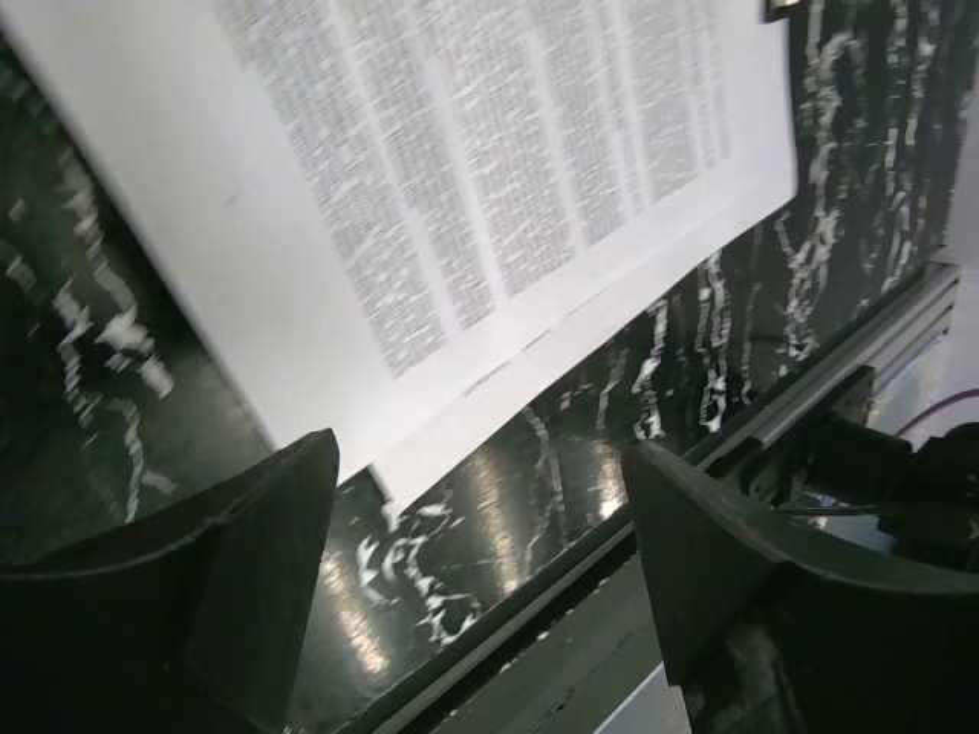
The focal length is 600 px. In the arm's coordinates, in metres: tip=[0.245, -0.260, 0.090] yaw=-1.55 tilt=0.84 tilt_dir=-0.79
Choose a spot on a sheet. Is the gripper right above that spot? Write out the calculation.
Sheet: at (403, 205)
Spot straight below the gripper: (341, 367)
Error right in the image: about 0.025 m
Error up in the image: about 0.054 m
Image right, in the arm's axes = (cos(yaw), sin(yaw)) = (cos(-1.55), sin(-1.55)) = (0.021, -1.000)
Image up, in the arm's axes = (-sin(yaw), cos(yaw)) = (1.000, 0.021)
Move = error right * image right + error up * image up = 0.025 * (0.021, -1.000) + 0.054 * (1.000, 0.021) = (0.055, -0.024) m
Target = tip + move = (0.245, -0.260) + (0.055, -0.024) = (0.300, -0.284) m
Distance to move = sqrt(0.055^2 + (-0.024)^2) = 0.060 m
Lined up (within 0.02 m)? 0.060 >= 0.02, so no
